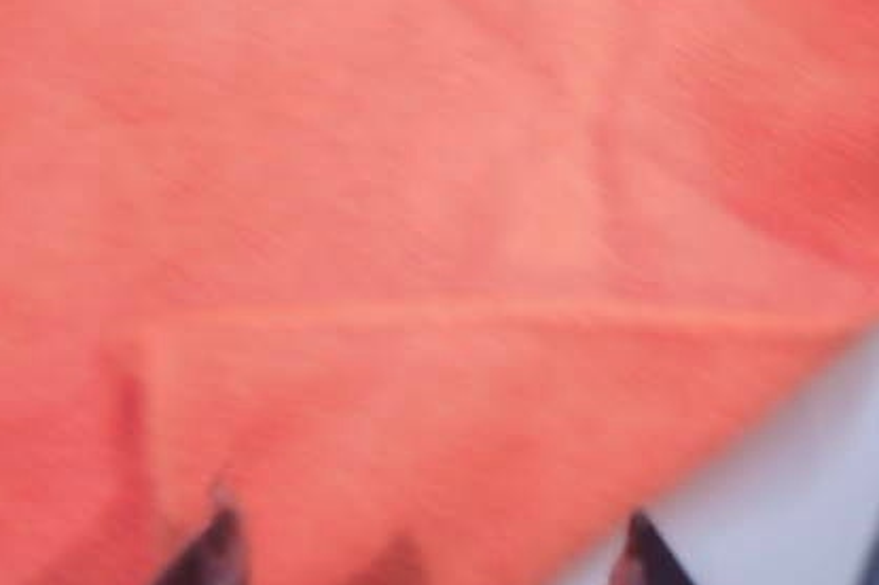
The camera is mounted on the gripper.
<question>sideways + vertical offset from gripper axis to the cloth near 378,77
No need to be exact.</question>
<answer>left: 21 mm, up: 2 mm</answer>
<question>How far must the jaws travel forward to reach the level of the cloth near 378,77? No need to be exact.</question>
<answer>roughly 111 mm</answer>
